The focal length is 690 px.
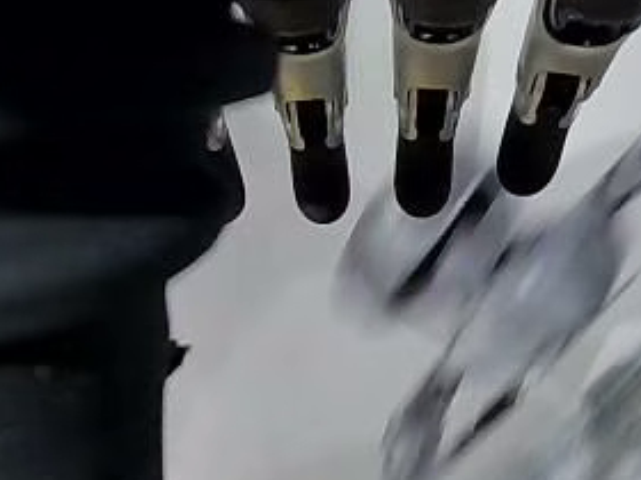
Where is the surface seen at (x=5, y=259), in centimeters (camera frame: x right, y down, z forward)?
(-2.4, 0.2, 5.6)

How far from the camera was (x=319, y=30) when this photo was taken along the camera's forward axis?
0.368 ft

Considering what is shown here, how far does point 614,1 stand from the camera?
9.4cm

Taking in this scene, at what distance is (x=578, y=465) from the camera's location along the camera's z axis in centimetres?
57.6

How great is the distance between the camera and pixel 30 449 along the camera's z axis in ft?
0.204

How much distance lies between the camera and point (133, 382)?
67mm

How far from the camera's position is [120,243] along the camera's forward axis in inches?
2.38

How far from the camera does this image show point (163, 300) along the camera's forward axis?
2.71 inches

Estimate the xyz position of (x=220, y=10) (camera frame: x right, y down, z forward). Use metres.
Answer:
(-0.007, -0.017, 0.057)

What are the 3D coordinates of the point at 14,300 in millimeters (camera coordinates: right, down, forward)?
(-24, 5, 57)

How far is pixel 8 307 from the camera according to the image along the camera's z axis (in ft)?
0.187

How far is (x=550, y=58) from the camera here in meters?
0.126
